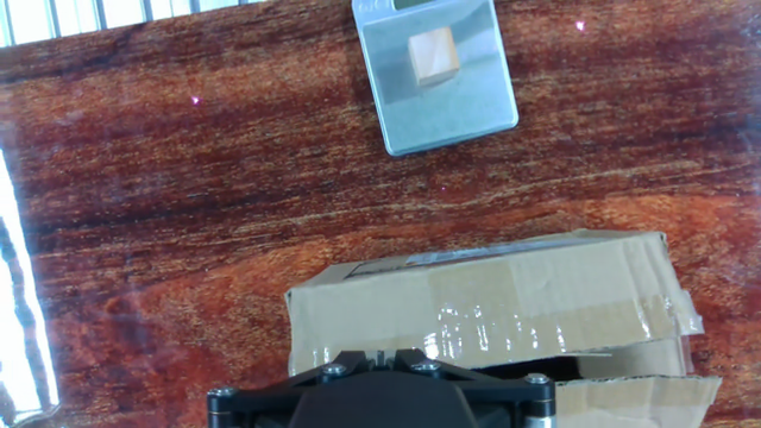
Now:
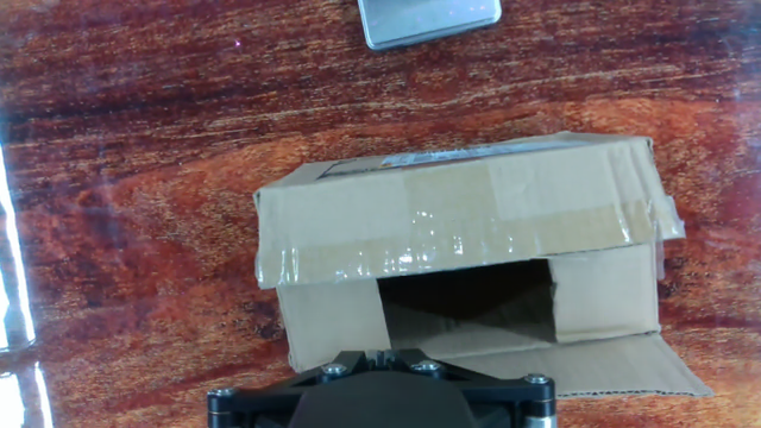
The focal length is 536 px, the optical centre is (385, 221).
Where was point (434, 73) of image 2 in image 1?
[453, 174]
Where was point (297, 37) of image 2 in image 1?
[318, 144]
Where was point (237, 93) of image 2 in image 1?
[261, 199]
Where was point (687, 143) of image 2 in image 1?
[709, 237]
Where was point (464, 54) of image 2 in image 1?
[483, 155]
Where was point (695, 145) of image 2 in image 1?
[716, 239]
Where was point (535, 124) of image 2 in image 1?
[556, 222]
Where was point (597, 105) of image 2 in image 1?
[617, 202]
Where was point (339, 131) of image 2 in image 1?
[361, 233]
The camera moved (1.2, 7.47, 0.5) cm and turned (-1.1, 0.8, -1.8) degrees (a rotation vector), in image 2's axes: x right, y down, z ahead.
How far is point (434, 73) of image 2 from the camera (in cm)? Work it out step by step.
Match in image 1: (453, 174)
Lens distortion: small
With the camera's turn undone = (453, 174) rotated by (1.1, -0.8, 1.8) degrees = (447, 166)
Shift in y = 166 − 73 = 93 px
Pixels from centre = 166 − 221 = -55 px
Depth = (focal length × move down − pixels from centre × move ahead) ÷ shift = (536 × 7.47 − (-55) × 0.5) ÷ 93 = (4003.92 − (-27.5)) ÷ 93 = 4031.42 ÷ 93 = 43.3 cm
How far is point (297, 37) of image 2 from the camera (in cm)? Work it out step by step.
Match in image 1: (318, 144)
Lens distortion: small
With the camera's turn undone = (318, 144) rotated by (1.1, -0.8, 1.8) degrees = (313, 131)
Shift in y = 131 − 37 = 94 px
Pixels from centre = 131 − 221 = -90 px
Depth = (focal length × move down − pixels from centre × move ahead) ÷ shift = (536 × 7.47 − (-90) × 0.5) ÷ 94 = (4003.92 − (-45)) ÷ 94 = 4048.92 ÷ 94 = 43.1 cm
